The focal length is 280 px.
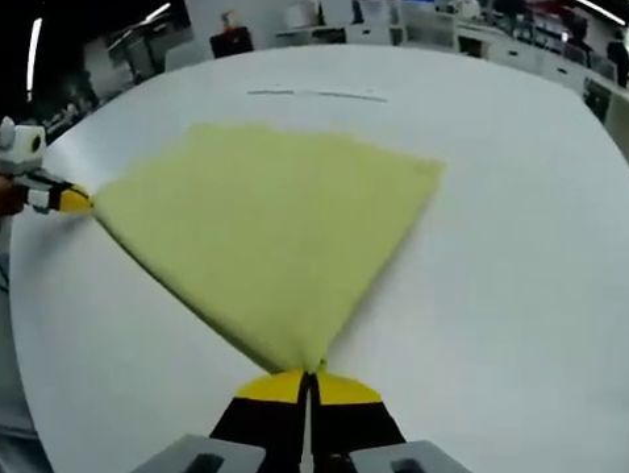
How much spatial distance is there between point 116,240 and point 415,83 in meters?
0.525

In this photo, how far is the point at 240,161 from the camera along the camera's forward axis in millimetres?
286

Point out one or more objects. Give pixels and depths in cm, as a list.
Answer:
- worktop [525, 273]: 15.0 cm

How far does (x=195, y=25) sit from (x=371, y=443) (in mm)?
3711

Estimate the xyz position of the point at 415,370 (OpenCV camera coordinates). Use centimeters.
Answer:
(5.2, 6.8, 12.5)

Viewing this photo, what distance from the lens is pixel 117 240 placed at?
0.238 m

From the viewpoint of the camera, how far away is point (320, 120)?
0.349m

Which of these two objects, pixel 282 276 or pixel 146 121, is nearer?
pixel 282 276

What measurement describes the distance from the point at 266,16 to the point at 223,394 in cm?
327.8

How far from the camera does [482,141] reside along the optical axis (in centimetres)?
27.1

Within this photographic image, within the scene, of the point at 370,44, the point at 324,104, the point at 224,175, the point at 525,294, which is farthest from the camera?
the point at 370,44

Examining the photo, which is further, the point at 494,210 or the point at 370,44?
the point at 370,44

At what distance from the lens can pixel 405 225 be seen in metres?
0.187

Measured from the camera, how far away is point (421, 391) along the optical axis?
11.6 centimetres

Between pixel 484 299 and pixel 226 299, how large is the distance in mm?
159

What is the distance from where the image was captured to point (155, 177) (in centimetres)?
30.6

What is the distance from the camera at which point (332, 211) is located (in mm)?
204

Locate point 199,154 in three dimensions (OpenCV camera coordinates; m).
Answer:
(-0.146, -0.105, 0.325)
